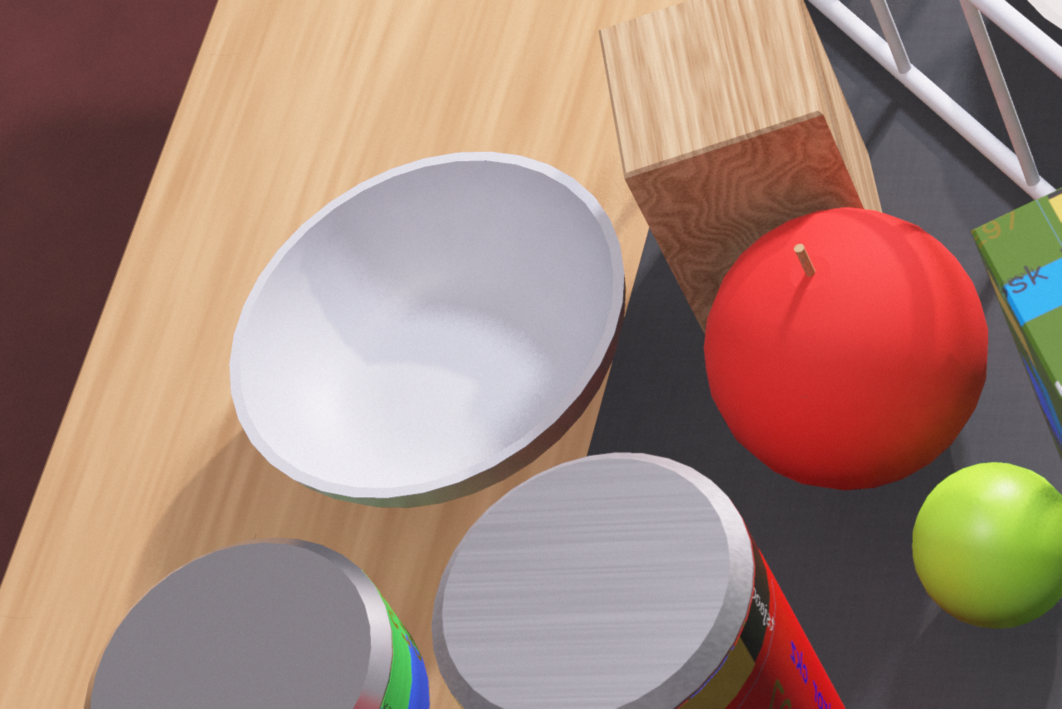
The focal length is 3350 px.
Input: Which of the bowl seen at (430, 330) and the ball seen at (991, 545) is at the front, depth-wise?
Output: ball
Input: Which of the spot at (504, 572) and the spot at (253, 570) is at the front, depth-wise?
Output: spot at (504, 572)
Input: Which of the block seen at (729, 130) and the spot at (728, 549) is at the front, depth-wise?
Output: spot at (728, 549)
Input: Guess how far the spot at (361, 618) is from the lens. Give it in mm.
Output: 840
Input: Estimate the distance between the camera and the spot at (920, 416). Give it in mm.
Output: 811
Input: How far into the scene is the spot at (737, 95), counting from the camera? Give it in mm.
Output: 836
